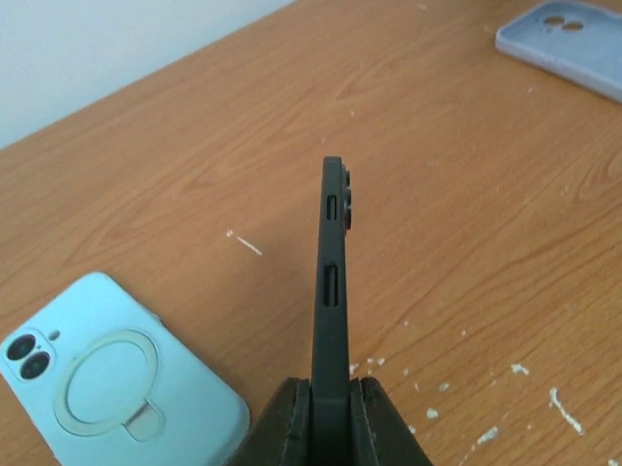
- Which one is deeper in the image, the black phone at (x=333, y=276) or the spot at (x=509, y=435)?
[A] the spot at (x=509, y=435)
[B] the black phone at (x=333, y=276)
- [A]
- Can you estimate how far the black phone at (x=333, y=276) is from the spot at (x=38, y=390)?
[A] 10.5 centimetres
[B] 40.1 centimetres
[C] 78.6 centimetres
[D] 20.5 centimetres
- [D]
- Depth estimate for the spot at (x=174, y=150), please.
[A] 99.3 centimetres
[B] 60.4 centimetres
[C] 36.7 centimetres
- [C]
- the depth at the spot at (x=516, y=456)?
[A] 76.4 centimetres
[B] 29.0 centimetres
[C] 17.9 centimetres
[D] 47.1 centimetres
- [C]
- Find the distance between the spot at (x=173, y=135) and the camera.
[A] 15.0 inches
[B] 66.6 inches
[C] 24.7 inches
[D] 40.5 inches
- [A]
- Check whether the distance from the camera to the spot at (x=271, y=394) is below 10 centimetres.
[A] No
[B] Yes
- [A]
